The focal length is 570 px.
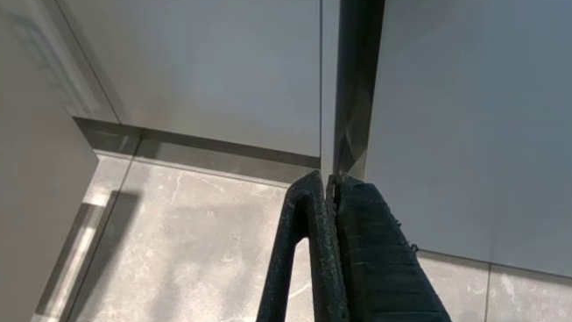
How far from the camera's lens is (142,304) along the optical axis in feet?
2.750

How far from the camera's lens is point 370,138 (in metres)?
0.635

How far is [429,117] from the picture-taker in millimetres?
577

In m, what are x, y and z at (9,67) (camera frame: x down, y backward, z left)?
(-0.105, -0.646, 0.315)

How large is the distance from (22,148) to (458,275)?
63.5 cm

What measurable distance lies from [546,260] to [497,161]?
0.848 feet

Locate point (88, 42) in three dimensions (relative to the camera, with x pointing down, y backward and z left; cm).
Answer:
(-15.1, -73.3, 25.3)

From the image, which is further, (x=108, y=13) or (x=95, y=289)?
(x=95, y=289)

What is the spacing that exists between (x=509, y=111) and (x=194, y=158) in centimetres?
55.8

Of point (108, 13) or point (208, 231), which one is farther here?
point (208, 231)

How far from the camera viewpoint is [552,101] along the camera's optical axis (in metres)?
0.516

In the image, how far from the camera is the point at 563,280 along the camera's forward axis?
0.837m

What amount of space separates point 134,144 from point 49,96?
0.862ft

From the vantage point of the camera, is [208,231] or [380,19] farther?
[208,231]

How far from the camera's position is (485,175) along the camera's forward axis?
2.098 ft

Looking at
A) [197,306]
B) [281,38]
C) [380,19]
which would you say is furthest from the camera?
[197,306]

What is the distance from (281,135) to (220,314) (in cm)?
27.9

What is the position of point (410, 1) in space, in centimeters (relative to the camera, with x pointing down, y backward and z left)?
(-12.7, -46.2, -9.9)

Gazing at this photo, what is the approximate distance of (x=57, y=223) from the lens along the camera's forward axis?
785 mm

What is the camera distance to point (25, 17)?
2.355 feet

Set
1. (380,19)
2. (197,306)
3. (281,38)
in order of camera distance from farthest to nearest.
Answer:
(197,306) > (281,38) > (380,19)

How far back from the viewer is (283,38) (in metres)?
0.649

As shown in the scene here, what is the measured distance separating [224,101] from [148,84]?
0.106m
